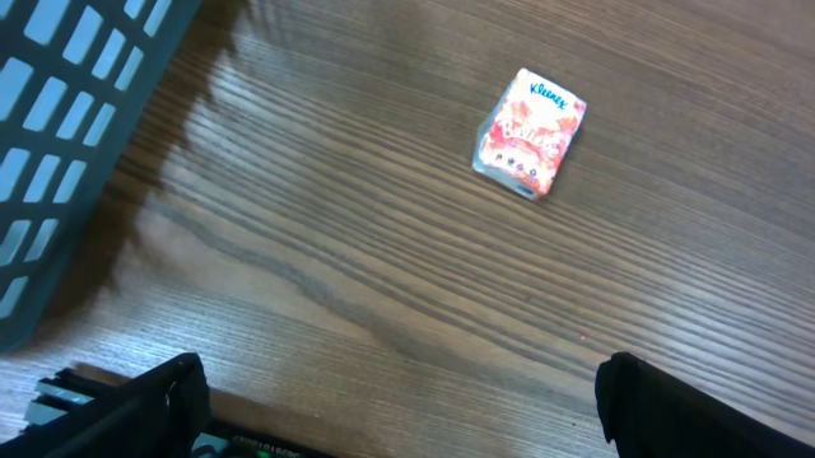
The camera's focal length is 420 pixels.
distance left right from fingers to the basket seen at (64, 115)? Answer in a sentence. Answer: With respect to the gripper tips, the lateral displacement of the basket is 17 cm left.
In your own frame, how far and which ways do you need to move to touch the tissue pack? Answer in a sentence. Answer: My fingers reach the tissue pack once I move 8 cm right, 1 cm up and 21 cm forward.
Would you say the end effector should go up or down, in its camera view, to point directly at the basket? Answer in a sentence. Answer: To line up on the basket, the camera view shows the gripper should go up.
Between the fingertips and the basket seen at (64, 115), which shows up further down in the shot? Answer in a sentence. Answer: In the shot, the fingertips appear further down.
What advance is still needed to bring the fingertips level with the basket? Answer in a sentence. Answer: The axial distance from the jaws to the basket is 14 cm.
